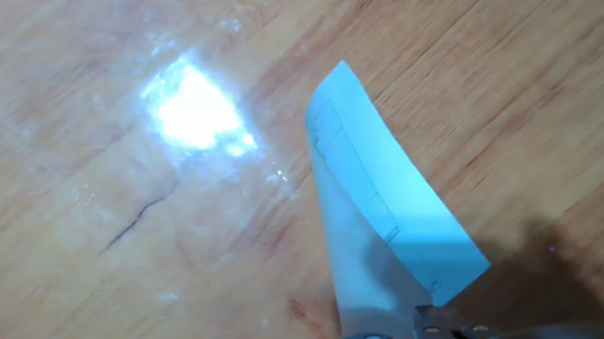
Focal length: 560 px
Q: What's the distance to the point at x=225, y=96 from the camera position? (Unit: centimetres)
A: Around 44.8 centimetres.
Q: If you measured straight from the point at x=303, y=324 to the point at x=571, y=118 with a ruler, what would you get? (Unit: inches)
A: approx 11.1 inches
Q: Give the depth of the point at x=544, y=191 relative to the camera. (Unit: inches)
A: The point at x=544, y=191 sits about 18.2 inches away.
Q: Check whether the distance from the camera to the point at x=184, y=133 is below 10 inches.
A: No
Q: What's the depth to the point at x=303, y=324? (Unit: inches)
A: Depth: 17.7 inches.
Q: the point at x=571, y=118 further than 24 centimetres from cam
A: Yes
